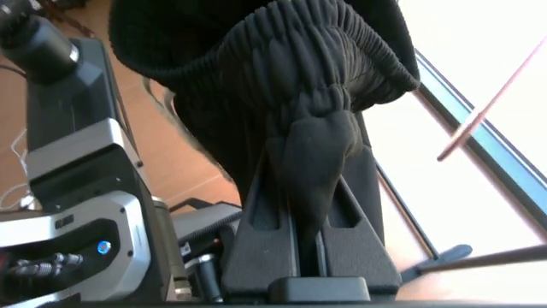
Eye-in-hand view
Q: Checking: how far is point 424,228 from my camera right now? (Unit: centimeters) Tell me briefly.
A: Somewhere near 110.9 cm.
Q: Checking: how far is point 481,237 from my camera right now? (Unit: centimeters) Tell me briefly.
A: Somewhere near 106.2 cm.
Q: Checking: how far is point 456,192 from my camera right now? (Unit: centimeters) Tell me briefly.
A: Somewhere near 113.8 cm.
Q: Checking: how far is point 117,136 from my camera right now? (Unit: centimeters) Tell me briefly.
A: Somewhere near 42.1 cm.
